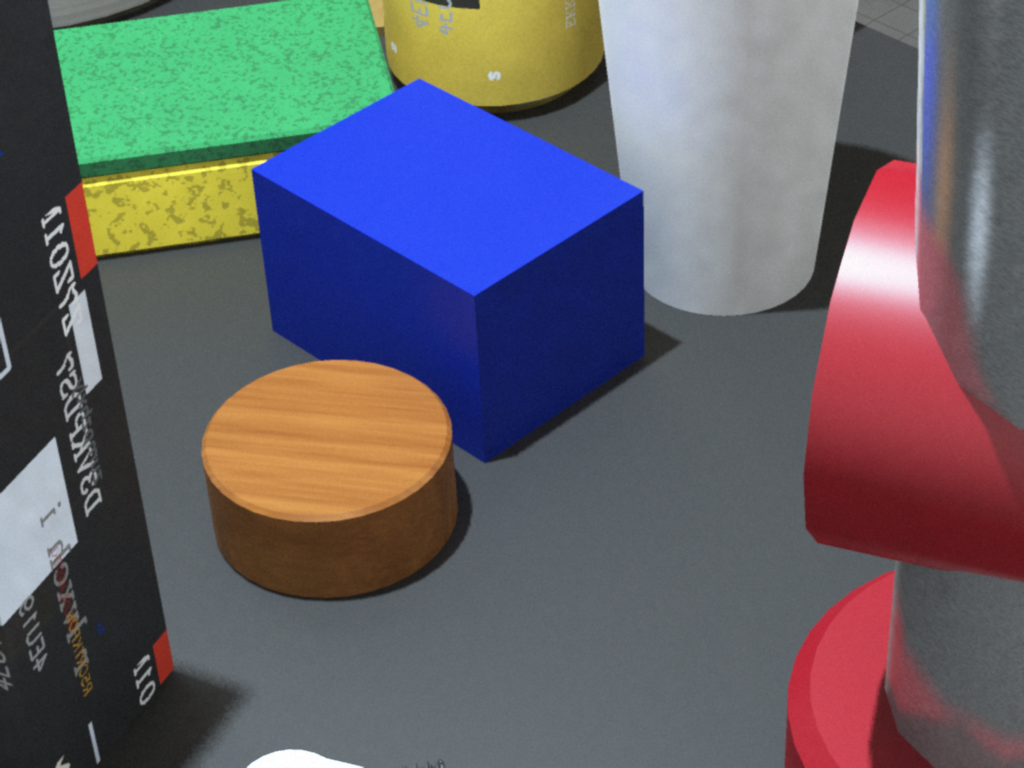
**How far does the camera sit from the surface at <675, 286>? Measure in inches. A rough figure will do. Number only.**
23

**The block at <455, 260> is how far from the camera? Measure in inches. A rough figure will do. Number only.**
20

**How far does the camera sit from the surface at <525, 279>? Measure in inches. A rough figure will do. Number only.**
20

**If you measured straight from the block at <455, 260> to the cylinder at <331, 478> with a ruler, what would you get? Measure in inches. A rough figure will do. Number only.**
2

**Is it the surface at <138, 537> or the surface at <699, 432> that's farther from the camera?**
surface at <699, 432>

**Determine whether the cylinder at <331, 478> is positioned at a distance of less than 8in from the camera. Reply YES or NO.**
NO

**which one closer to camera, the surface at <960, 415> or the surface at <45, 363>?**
surface at <960, 415>

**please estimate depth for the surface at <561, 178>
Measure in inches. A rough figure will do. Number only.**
21

